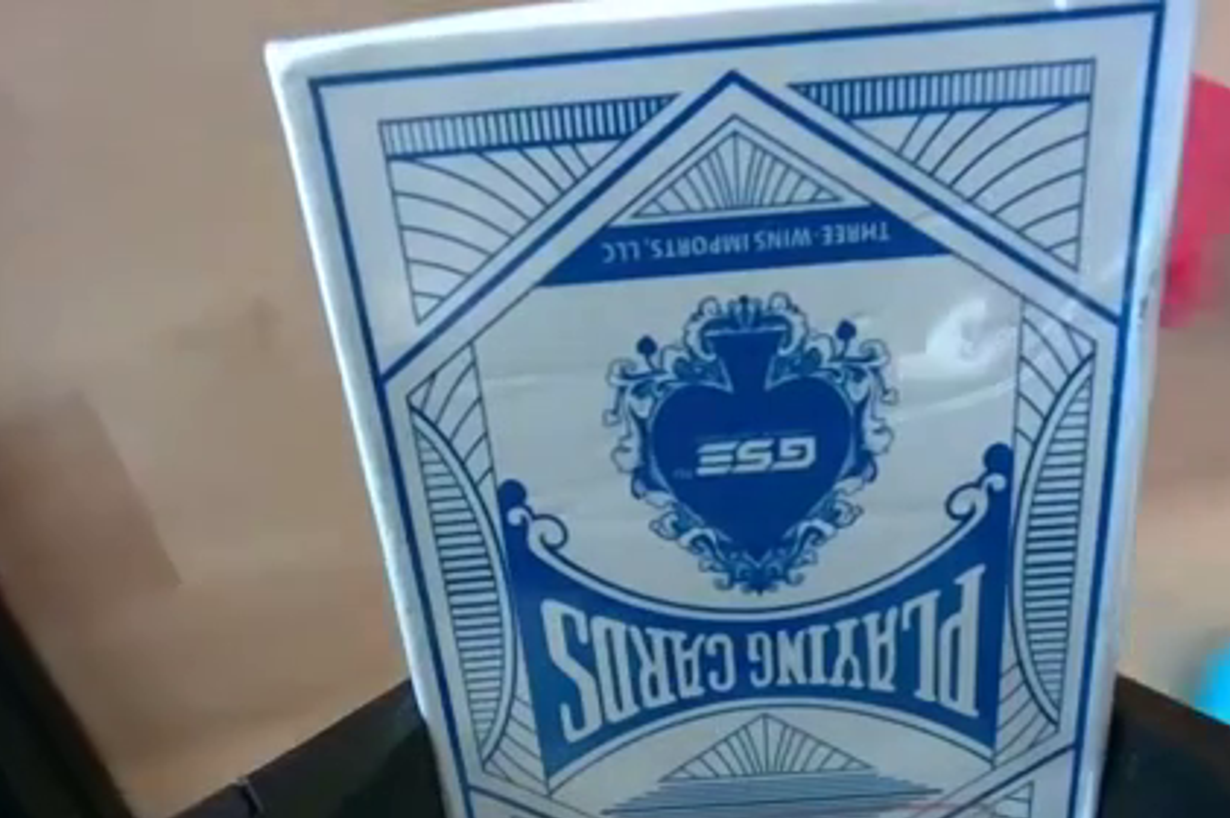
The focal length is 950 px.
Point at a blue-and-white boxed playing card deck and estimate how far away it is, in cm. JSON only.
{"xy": [737, 246], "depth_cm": 7.1}
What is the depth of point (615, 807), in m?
0.093
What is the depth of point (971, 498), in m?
0.079
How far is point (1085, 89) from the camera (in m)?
0.066
